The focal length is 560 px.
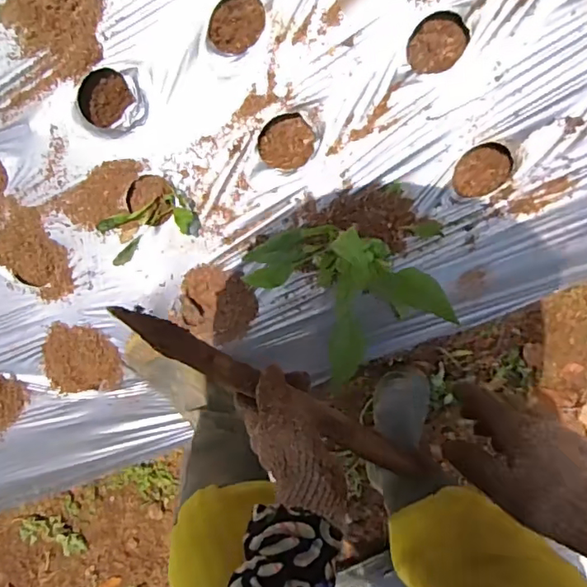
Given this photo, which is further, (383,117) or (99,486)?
(99,486)

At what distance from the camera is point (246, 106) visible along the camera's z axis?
76.4 centimetres

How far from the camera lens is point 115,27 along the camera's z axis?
0.752 metres

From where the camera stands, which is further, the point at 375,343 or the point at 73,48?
the point at 375,343

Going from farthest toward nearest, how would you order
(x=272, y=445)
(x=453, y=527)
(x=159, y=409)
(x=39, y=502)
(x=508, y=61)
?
1. (x=39, y=502)
2. (x=159, y=409)
3. (x=508, y=61)
4. (x=453, y=527)
5. (x=272, y=445)

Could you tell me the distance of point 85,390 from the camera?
2.938ft

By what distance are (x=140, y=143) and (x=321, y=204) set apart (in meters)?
0.274

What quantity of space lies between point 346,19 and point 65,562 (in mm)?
1232

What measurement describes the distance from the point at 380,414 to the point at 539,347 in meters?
0.307

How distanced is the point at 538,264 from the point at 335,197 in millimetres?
310

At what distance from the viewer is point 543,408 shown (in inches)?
43.37

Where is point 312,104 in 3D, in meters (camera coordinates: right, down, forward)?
(0.023, -0.257, 0.773)

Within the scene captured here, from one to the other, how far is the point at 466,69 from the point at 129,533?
1.103 meters

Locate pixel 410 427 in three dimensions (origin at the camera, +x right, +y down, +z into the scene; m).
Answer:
(0.208, 0.244, 1.063)

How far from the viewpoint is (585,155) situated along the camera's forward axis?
2.567 feet

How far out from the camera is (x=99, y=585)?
1224mm

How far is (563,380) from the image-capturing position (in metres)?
1.101

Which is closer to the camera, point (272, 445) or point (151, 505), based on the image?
point (272, 445)

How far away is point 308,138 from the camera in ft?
2.630

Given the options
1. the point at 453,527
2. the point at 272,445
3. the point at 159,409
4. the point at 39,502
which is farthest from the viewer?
the point at 39,502

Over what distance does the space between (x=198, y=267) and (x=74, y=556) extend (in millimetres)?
827

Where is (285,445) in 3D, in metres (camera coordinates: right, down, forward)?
(-0.008, 0.119, 0.445)

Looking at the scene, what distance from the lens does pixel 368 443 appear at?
55.3 centimetres
